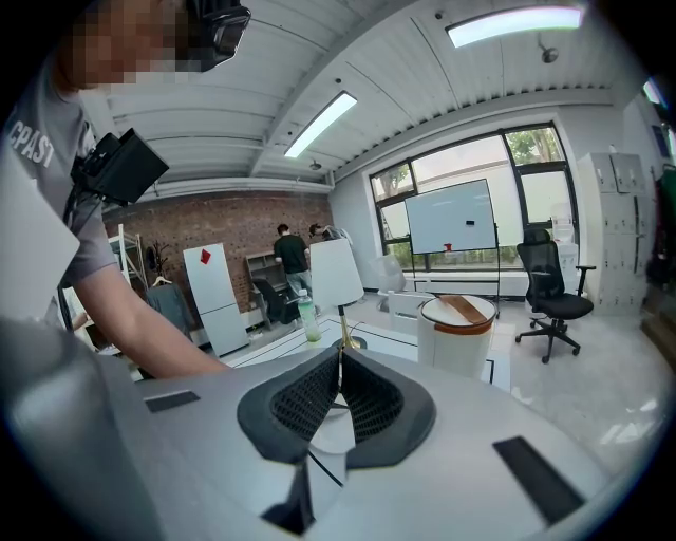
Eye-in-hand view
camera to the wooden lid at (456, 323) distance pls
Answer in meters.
0.208 meters
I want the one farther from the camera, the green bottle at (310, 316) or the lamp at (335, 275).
The green bottle
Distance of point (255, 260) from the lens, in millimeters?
2614 millimeters
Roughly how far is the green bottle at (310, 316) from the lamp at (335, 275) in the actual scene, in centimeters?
26.5 centimeters
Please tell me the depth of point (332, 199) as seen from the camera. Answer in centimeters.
370.5 centimeters
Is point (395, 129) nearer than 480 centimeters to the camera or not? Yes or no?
Yes
